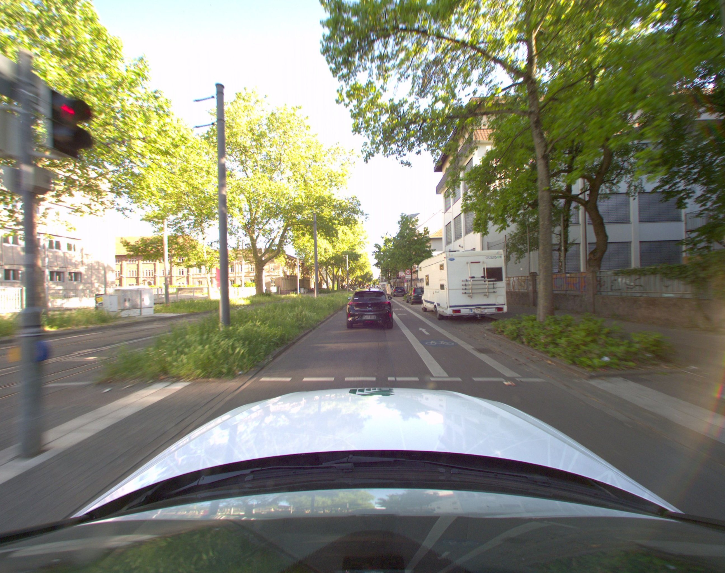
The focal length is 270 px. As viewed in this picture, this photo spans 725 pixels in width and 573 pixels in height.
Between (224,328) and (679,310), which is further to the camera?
(679,310)

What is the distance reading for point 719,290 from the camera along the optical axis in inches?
257

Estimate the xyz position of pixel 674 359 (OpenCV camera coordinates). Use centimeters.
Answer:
(575, 138, 508)

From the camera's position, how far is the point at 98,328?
1119 cm

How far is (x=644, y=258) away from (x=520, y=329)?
22.5m

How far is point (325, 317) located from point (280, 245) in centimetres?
2247

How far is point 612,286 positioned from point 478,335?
18.7ft

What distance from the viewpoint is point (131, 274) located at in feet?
238

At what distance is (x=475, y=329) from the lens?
9.68 metres

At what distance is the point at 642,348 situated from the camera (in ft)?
16.1

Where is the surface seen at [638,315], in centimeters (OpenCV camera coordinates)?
(881, 97, 882)

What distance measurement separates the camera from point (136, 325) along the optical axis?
1281cm

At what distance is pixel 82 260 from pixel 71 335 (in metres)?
48.1

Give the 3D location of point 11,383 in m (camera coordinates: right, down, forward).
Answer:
(-6.42, 1.75, 4.89)

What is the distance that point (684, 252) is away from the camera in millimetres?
11873

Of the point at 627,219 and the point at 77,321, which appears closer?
the point at 77,321

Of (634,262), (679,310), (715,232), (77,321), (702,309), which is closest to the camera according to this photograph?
(715,232)

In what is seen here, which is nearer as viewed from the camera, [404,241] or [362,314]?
[362,314]

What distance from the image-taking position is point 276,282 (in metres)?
70.9

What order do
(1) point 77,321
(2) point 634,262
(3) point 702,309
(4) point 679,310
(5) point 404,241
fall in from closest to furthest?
(3) point 702,309, (4) point 679,310, (1) point 77,321, (2) point 634,262, (5) point 404,241

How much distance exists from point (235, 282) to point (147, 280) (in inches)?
936

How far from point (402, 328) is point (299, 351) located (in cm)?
478

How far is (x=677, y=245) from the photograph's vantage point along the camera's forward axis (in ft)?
38.7
